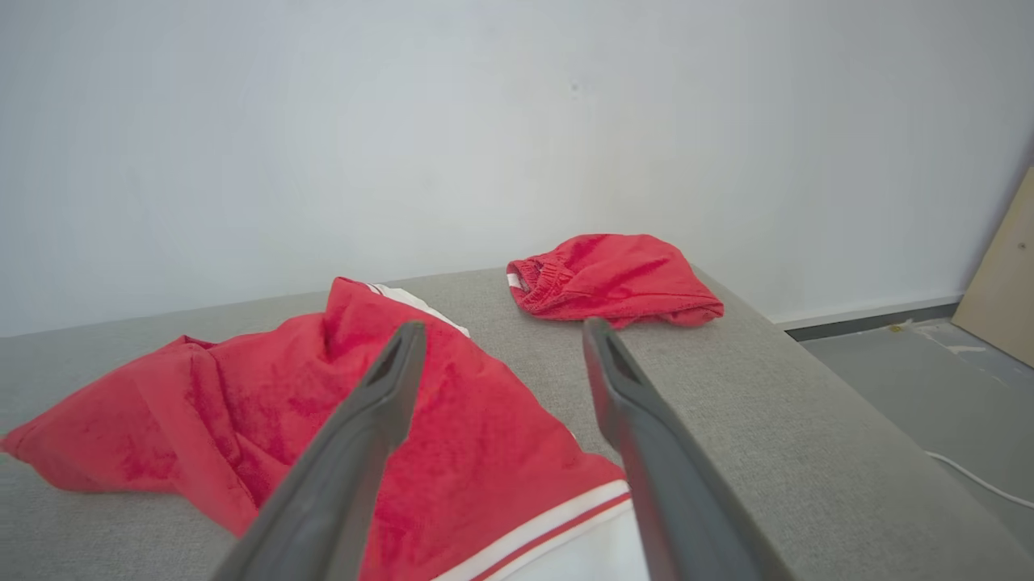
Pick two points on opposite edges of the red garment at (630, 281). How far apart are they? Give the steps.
Physical size ≈ 19.3 cm
Edges: (510, 281), (699, 281)
Apparent size = 699 - 510 = 189 px
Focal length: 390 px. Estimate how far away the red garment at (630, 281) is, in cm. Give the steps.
Distance from the camera = focal length · physical size / apparent size = 390 · 19.3 / 189 = 39.8 cm
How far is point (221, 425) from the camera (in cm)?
25.2
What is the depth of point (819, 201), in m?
0.706
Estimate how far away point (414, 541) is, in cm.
20.7
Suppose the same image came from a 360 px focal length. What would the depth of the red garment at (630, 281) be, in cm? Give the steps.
Distance from the camera = focal length · physical size / apparent size = 360 · 19.3 / 189 = 36.8 cm
